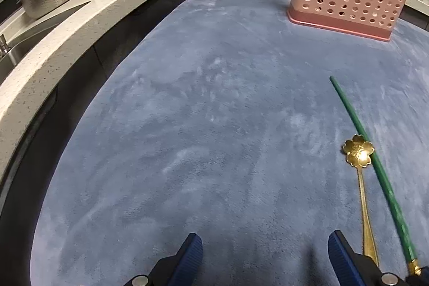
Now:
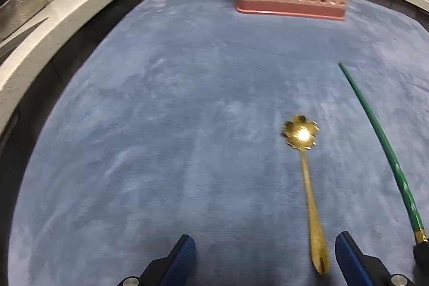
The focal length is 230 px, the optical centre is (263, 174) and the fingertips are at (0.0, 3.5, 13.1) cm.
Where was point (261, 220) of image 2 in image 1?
[322, 232]
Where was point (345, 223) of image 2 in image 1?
[393, 239]
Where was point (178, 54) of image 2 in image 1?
[235, 57]
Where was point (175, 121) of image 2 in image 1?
[239, 126]
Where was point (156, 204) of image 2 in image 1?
[220, 208]
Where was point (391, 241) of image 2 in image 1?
[427, 259]
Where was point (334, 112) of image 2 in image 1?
[386, 135]
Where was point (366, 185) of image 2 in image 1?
[411, 206]
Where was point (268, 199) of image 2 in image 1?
[329, 212]
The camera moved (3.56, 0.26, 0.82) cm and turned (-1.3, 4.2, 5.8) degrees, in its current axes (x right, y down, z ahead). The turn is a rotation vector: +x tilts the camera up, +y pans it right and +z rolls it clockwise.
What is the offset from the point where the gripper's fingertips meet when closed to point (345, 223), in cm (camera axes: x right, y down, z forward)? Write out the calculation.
In image 1: (393, 239)
Lens distortion: too large to triangulate
Depth by eye ≈ 15.5 cm
Right of the camera ≈ 5.9 cm
Down from the camera ≈ 3.5 cm
Offset = (right, down, depth) - fingertips = (5.9, 3.5, 15.5) - (0.0, 3.5, 13.1) = (5.9, 0.0, 2.4) cm
If I closed now, would that point be between the fingertips? no
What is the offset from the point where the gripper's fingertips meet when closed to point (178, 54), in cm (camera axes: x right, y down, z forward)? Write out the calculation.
In image 1: (235, 57)
Lens distortion: too large to triangulate
Depth by eye ≈ 22.9 cm
Right of the camera ≈ -9.9 cm
Down from the camera ≈ -14.0 cm
Offset = (right, down, depth) - fingertips = (-9.9, -14.0, 22.9) - (0.0, 3.5, 13.1) = (-9.9, -17.5, 9.8) cm
If I closed now, would that point be between the fingertips? no
